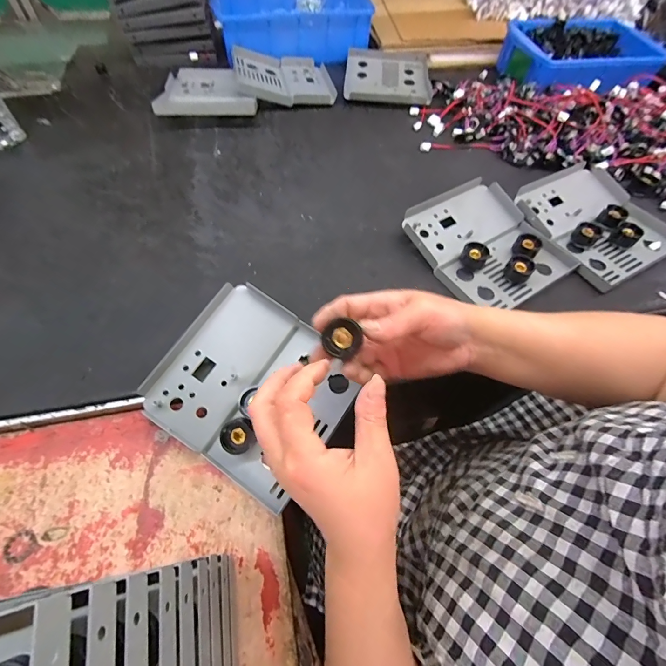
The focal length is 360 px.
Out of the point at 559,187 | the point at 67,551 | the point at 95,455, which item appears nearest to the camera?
the point at 67,551

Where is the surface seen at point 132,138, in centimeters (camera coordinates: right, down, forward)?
(-32.3, -31.4, 57.5)

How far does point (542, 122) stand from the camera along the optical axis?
56.8 cm

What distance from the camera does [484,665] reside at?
0.185 m

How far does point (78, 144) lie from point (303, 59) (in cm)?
44.5

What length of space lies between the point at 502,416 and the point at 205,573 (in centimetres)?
42.7

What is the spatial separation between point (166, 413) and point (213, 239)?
8.95 inches

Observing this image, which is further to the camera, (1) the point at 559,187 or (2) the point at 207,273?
(1) the point at 559,187

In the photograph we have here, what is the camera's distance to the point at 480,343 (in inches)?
11.37

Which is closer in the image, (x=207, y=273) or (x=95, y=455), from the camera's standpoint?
(x=95, y=455)

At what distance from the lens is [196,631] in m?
0.200

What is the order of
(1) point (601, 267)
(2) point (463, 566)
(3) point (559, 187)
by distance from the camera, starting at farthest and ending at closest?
(3) point (559, 187)
(1) point (601, 267)
(2) point (463, 566)

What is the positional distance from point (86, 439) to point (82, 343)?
10.1 centimetres

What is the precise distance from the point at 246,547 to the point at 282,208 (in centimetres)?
39.6

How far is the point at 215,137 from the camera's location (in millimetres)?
568

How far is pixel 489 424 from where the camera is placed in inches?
20.00

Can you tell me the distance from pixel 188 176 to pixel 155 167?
0.062 meters

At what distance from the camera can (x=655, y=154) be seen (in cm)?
54.6

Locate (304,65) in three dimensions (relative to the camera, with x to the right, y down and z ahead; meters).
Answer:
(-0.055, -0.524, 0.699)

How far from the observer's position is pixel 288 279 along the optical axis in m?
0.423

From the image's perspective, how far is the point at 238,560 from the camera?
0.295m

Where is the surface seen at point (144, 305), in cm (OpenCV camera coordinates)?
(-21.4, -3.1, 40.4)

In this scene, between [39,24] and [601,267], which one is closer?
[601,267]
